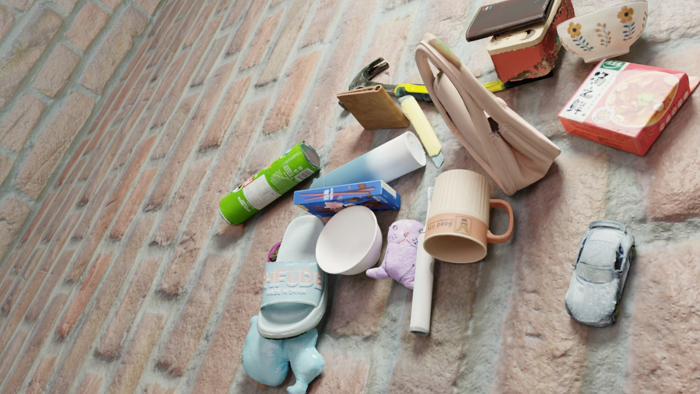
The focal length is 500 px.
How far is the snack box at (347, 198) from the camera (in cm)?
82.6
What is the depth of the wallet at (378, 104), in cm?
93.3
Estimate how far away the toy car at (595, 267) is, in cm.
56.1
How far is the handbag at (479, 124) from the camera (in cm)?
67.7
